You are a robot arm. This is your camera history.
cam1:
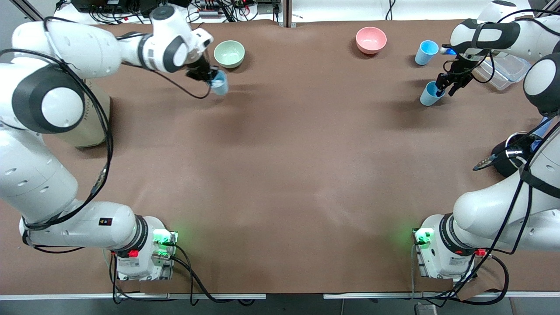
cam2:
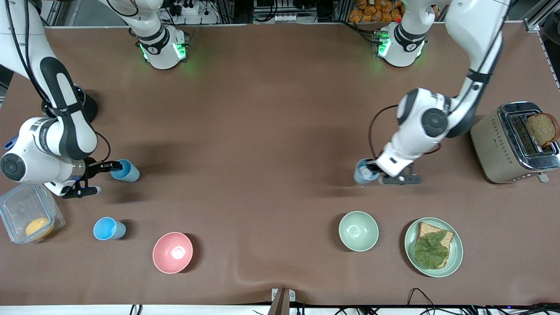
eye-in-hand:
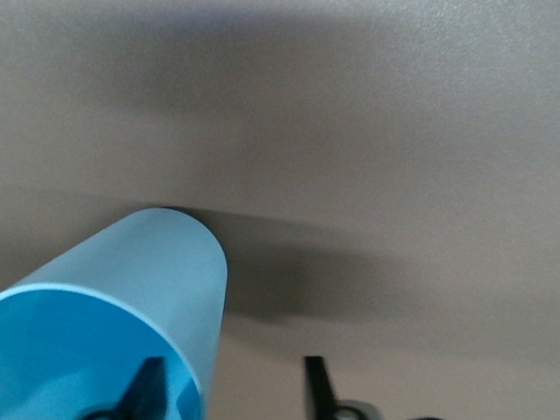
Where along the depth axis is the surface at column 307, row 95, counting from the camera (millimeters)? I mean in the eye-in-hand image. 171 mm from the camera.
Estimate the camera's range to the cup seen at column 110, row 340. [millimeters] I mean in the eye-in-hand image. Looks like 187 mm.
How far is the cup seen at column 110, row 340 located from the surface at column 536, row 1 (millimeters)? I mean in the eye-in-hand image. ~210 mm
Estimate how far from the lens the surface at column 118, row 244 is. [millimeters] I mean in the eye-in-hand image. Maybe 148 mm.
